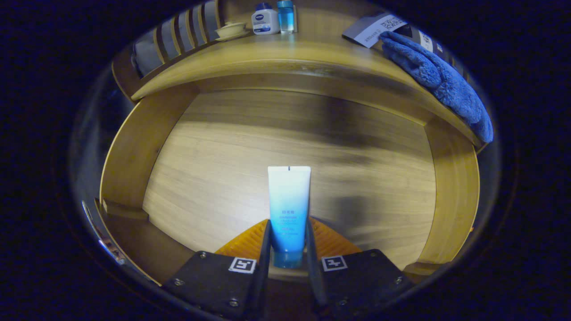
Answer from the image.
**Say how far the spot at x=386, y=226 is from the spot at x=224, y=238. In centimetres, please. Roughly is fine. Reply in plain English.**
Roughly 21 centimetres.

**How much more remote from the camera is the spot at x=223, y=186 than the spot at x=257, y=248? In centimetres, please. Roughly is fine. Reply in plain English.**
The spot at x=223, y=186 is farther by 9 centimetres.

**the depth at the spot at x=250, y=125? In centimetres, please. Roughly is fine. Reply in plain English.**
Roughly 20 centimetres from the viewpoint.

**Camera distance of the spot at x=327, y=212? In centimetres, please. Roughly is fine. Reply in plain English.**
It's about 16 centimetres away.

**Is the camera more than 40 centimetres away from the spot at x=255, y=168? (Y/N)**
N

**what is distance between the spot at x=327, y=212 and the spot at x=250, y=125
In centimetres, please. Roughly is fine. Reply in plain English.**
They're about 17 centimetres apart.

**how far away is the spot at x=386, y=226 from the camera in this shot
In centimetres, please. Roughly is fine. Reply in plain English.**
Its depth is about 14 centimetres.

